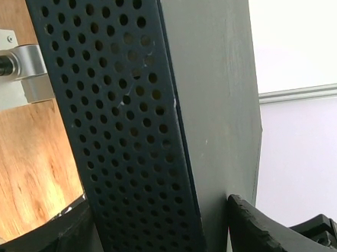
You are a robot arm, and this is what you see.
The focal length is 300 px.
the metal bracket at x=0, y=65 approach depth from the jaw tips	8.7 inches
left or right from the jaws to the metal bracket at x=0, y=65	left
